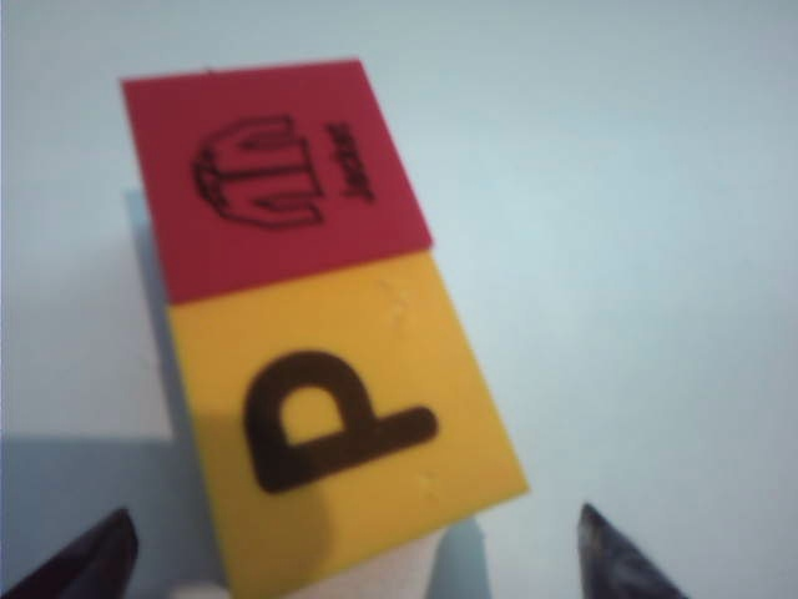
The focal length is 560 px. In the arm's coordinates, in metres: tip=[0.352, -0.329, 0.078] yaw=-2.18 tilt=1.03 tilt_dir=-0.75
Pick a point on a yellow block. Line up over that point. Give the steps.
Yellow block: pixel (375, 325)
Where the gripper would land: (354, 527)
Error right in the picture ≈ 0.001 m
Error up in the picture ≈ 0.035 m
Picture right, in the arm's axes = (cos(yaw), sin(yaw)) = (cos(-2.18), sin(-2.18)) = (-0.572, -0.820)
Picture up, in the arm's axes = (-sin(yaw), cos(yaw)) = (0.820, -0.572)
Move = error right · picture right + error up · picture up = 0.001 · (-0.572, -0.820) + 0.035 · (0.820, -0.572) = (0.028, -0.021) m
Target = tip + move = (0.352, -0.329) + (0.028, -0.021) = (0.380, -0.350) m
Distance to move = √(0.028² + (-0.021)²) = 0.035 m
Lined up to begin with (within 0.02 m)? 0.035 ≥ 0.02, so no
